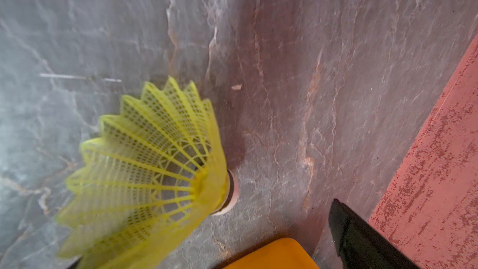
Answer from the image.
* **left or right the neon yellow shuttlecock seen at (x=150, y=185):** Left
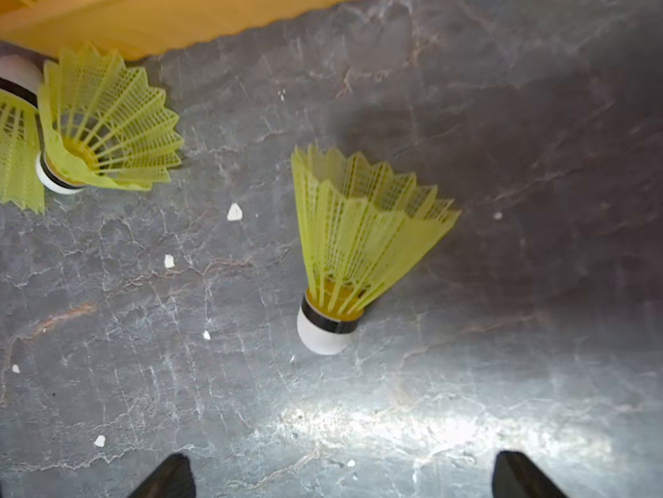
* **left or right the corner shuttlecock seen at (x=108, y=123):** Left
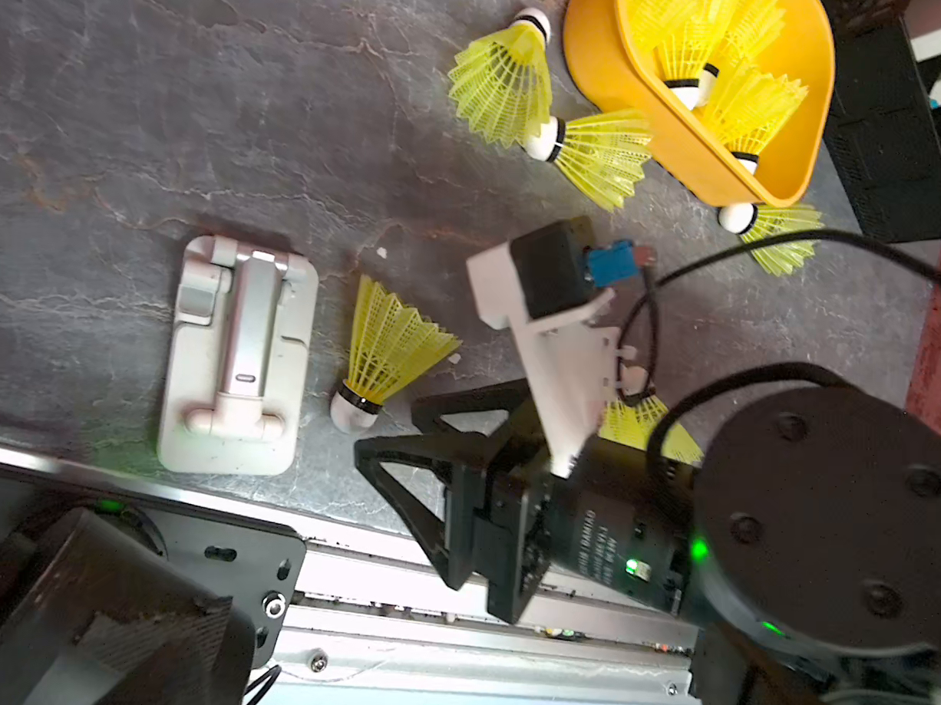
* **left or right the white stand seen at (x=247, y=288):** Left
